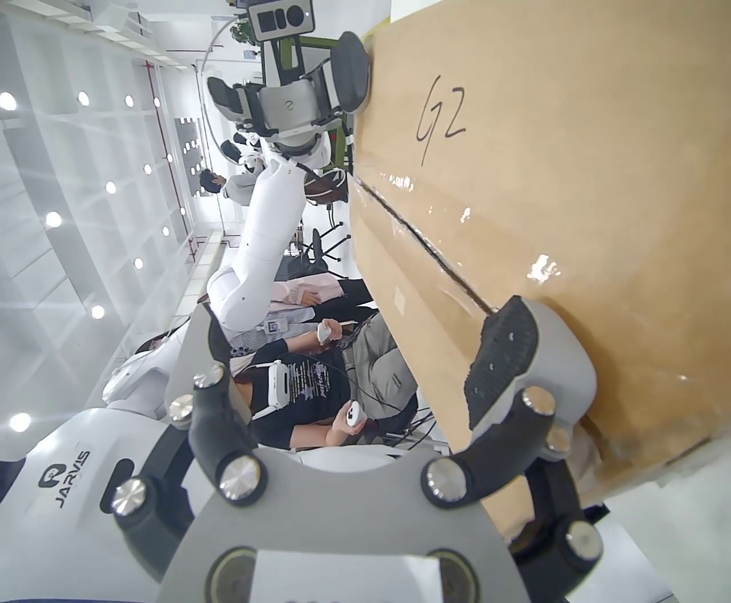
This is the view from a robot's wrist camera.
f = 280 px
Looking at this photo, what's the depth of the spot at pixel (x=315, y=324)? About 1311 millimeters.
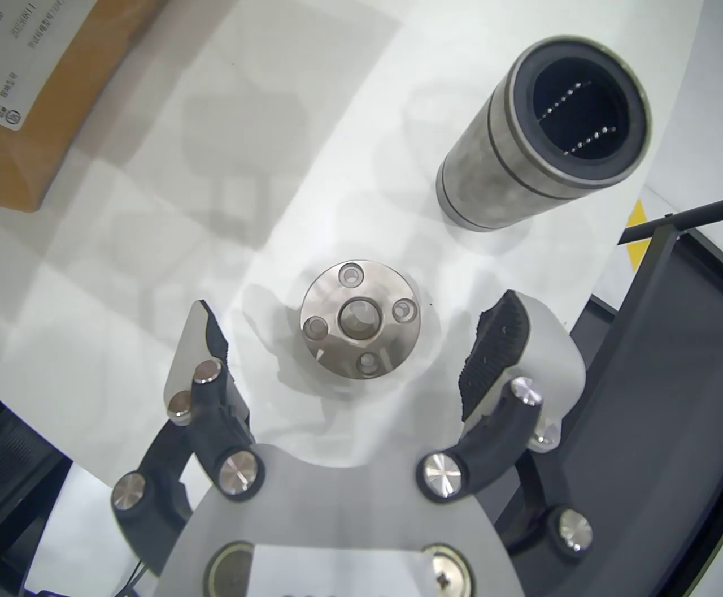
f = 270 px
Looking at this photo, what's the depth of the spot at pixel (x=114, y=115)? About 152 millimeters.
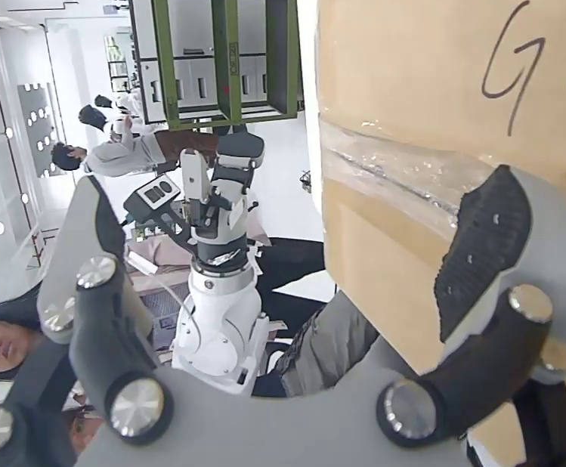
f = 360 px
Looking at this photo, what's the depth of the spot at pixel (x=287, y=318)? About 1345 millimeters.
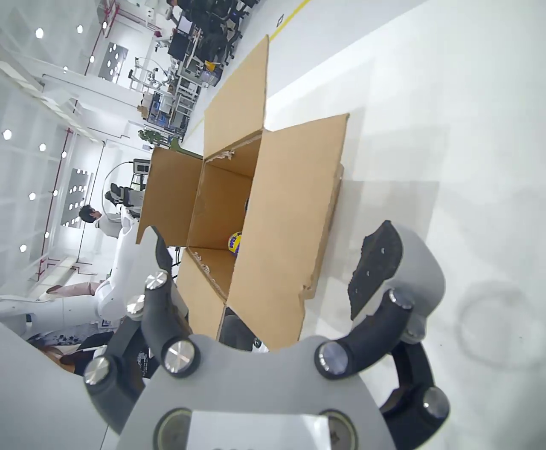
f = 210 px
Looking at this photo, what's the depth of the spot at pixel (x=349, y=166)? About 331 millimeters.
